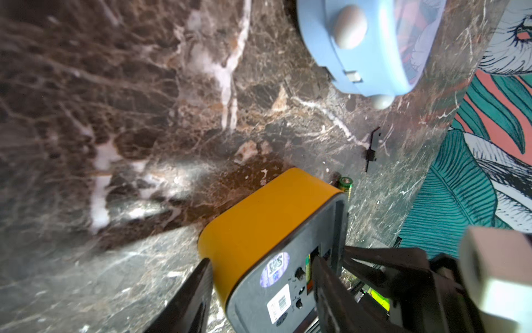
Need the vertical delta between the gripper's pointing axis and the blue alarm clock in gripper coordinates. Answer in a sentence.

Jog 3.7 inches up.

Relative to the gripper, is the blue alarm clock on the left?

No

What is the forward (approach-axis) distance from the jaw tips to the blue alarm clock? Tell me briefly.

Looks like 1.0 inches.

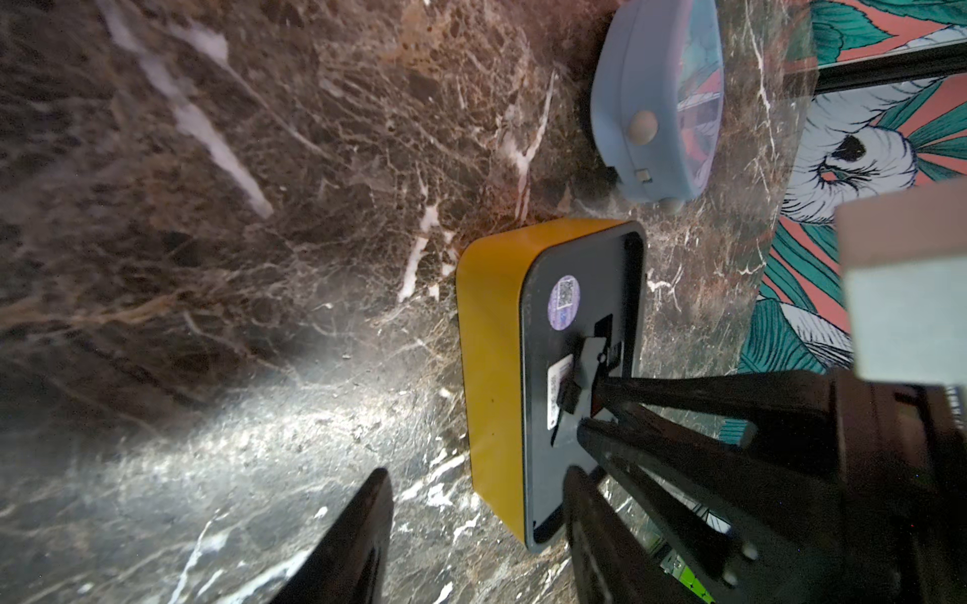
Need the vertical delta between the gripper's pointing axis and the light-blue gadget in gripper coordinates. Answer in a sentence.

Jog 3.9 inches up.

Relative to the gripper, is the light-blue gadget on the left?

No

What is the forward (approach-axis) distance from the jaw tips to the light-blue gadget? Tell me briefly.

Looks like 4.3 inches.

